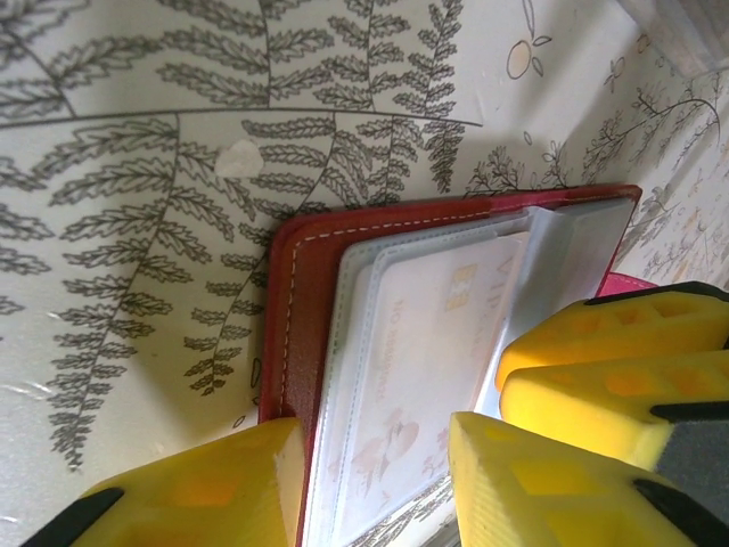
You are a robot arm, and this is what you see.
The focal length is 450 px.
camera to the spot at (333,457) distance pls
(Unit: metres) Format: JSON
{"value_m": 0.101}

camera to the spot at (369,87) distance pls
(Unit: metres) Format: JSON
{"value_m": 0.074}

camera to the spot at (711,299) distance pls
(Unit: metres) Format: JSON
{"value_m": 0.127}

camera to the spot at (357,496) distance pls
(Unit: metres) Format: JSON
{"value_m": 0.116}

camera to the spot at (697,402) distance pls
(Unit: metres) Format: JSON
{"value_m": 0.091}

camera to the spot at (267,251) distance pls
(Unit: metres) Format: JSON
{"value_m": 0.076}

